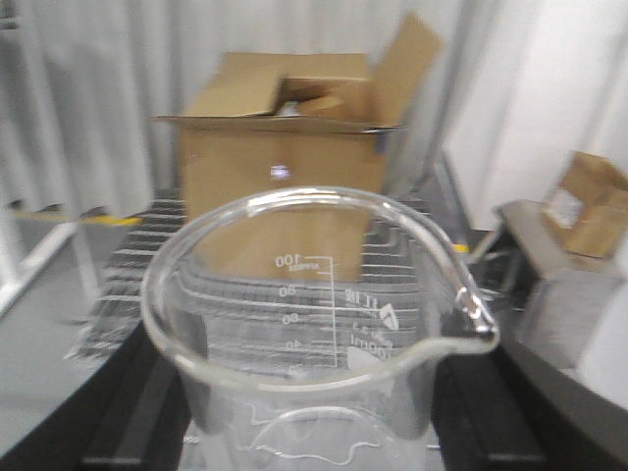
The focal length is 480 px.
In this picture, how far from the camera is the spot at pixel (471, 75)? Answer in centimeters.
161.5cm
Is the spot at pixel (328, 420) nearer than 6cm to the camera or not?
nope
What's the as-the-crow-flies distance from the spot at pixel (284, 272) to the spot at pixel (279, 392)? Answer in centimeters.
4.6cm
